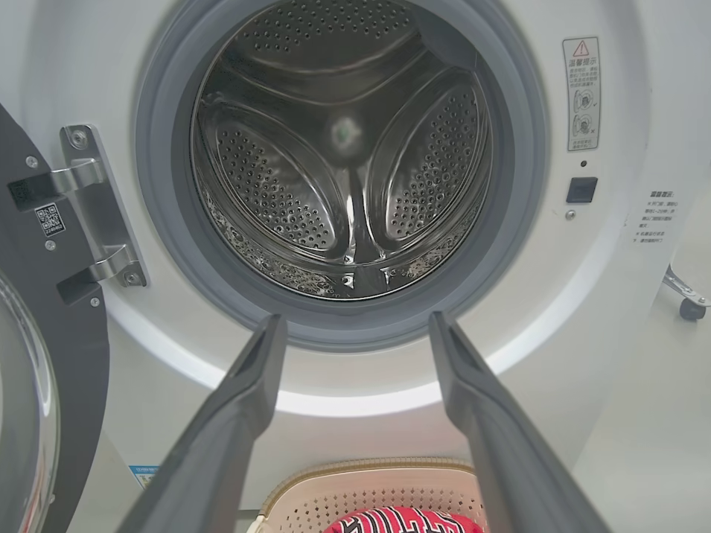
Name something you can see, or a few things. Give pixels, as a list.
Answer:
- drum (351, 147)

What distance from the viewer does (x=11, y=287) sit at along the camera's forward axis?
0.644 ft

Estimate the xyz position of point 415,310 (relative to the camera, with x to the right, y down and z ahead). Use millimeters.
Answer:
(57, 42, 347)

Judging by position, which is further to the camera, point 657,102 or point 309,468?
point 309,468

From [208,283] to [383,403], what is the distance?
21.3 centimetres

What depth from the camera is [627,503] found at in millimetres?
491

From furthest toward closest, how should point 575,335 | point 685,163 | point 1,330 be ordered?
point 575,335 → point 685,163 → point 1,330

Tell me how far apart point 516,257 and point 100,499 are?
641 millimetres

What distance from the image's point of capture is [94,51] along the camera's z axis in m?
0.237

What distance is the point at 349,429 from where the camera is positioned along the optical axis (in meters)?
0.398

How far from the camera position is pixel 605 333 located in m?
0.327

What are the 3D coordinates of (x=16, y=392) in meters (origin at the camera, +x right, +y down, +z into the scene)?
(-0.199, 0.075, 0.209)

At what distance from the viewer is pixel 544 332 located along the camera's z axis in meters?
0.333

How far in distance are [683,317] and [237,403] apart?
3.592ft

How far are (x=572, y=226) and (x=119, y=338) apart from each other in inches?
16.23

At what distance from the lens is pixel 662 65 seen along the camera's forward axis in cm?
22.3

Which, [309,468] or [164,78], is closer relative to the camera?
[164,78]

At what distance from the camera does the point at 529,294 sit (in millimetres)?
328
